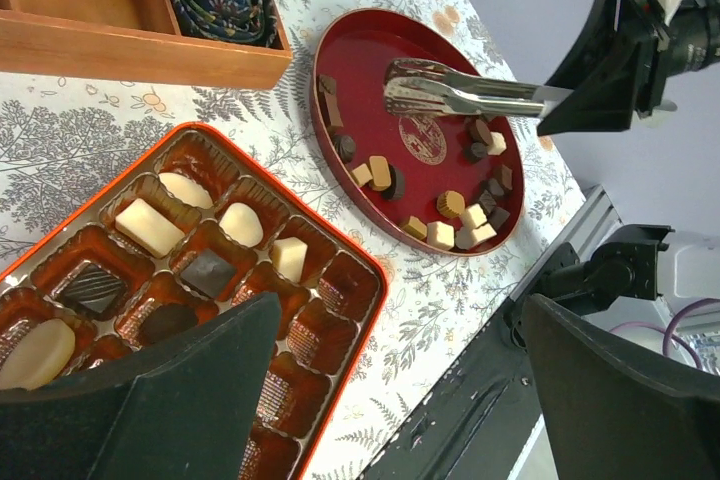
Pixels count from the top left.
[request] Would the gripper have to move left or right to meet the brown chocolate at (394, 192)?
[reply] left
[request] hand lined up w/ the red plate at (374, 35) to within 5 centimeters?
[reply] no
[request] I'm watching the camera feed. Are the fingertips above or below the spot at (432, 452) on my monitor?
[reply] above
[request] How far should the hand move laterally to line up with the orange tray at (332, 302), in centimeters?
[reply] 5.6 left
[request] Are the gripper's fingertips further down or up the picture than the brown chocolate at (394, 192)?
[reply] down
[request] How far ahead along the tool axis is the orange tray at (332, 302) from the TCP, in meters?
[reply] 0.099
